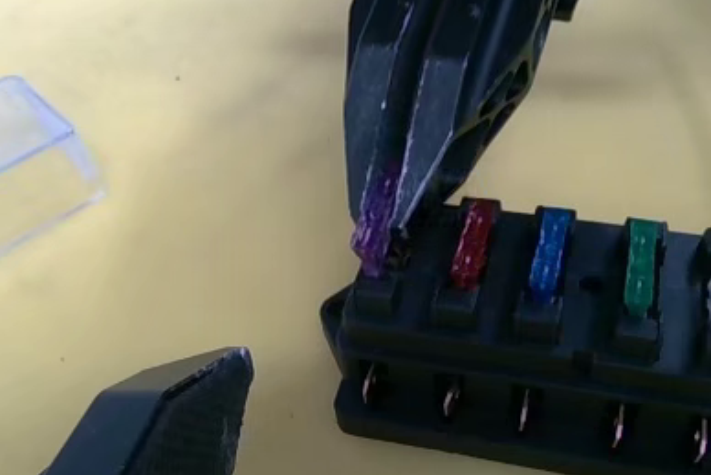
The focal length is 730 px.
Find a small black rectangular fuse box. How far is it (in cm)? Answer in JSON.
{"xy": [550, 342], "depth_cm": 13.2}
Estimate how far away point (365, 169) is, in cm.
12.3
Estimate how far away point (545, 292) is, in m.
0.132
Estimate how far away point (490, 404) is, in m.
0.148
